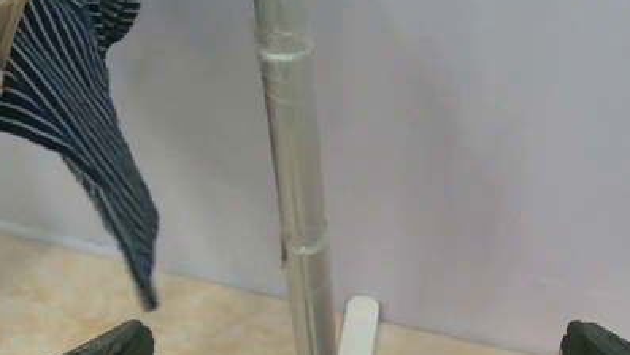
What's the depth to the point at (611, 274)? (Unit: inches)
20.3 in
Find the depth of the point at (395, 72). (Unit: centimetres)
48.8 cm
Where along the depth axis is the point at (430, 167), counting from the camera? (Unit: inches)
20.5 in
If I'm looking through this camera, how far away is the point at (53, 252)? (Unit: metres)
0.724 m
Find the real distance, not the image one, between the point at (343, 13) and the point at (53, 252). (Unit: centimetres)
42.2 cm
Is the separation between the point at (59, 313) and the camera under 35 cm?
No
